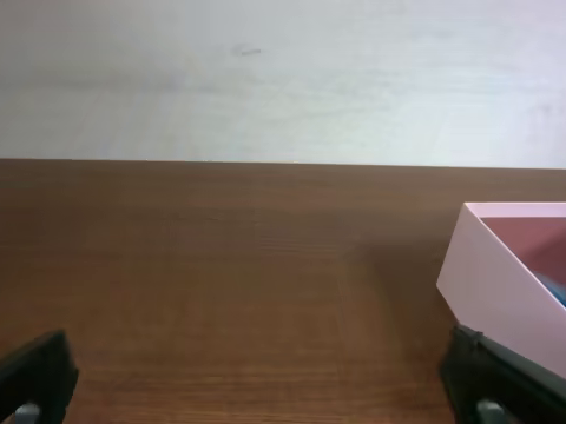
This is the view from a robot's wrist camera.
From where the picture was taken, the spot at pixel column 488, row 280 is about 30.2 cm away.
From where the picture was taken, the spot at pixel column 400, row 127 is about 61.5 cm away.
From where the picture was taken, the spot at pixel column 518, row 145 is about 63.1 cm away.
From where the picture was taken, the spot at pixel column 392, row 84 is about 58.2 cm away.
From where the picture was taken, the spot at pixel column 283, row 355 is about 30.1 cm away.
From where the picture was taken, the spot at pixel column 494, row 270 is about 29.4 cm away.
